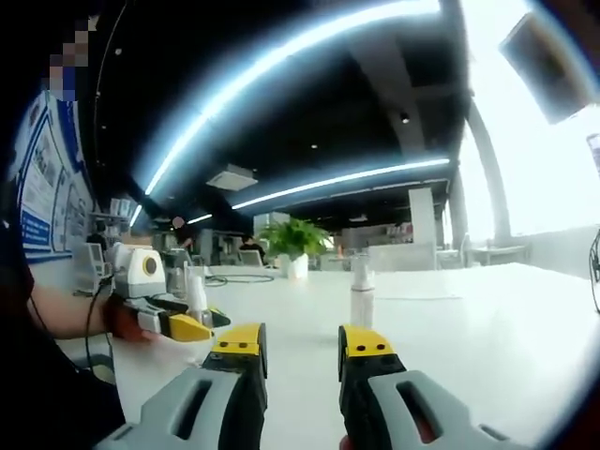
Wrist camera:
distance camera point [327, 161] 3.572 meters
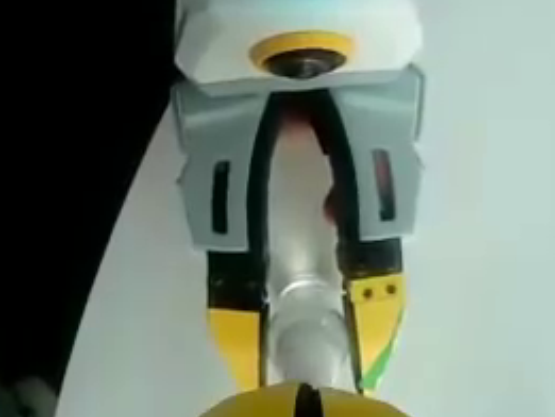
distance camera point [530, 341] 0.226 meters
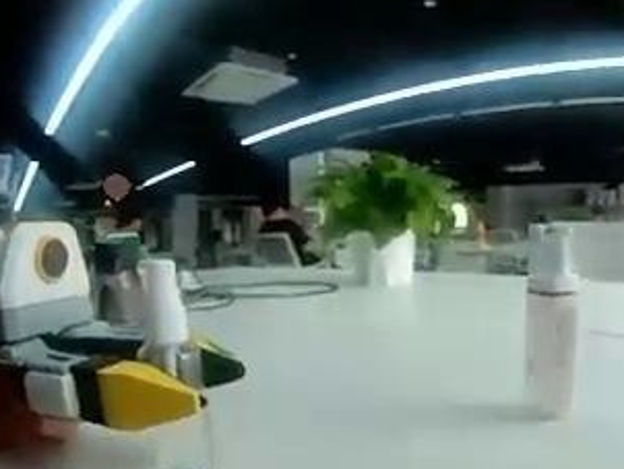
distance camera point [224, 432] 0.259 meters
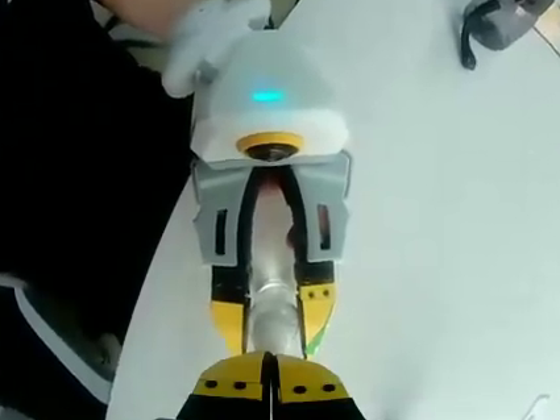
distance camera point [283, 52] 0.096 meters
